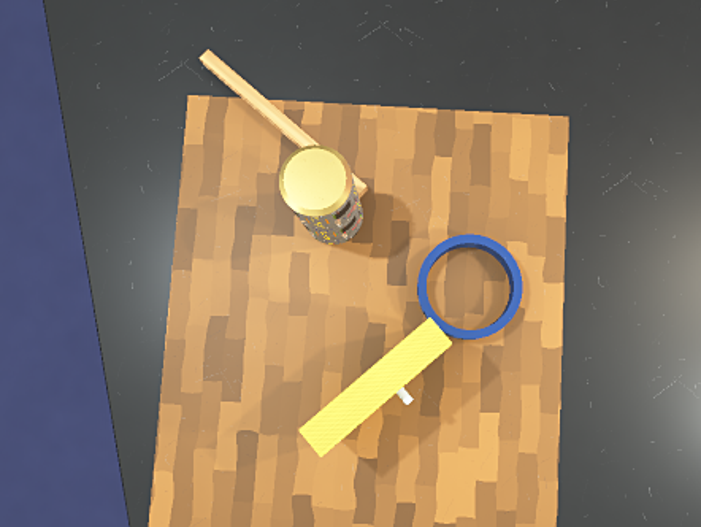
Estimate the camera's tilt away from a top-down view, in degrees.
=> 9
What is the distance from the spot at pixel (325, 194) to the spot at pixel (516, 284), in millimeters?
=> 196
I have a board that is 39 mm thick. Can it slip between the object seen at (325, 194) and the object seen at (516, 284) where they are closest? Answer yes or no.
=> yes
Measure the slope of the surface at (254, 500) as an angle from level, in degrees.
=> 0
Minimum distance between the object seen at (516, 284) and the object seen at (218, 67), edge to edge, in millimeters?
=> 82
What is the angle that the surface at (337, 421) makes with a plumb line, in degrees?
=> 90
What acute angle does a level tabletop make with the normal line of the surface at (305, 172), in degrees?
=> 90
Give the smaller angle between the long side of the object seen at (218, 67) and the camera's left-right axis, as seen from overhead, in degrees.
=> 42
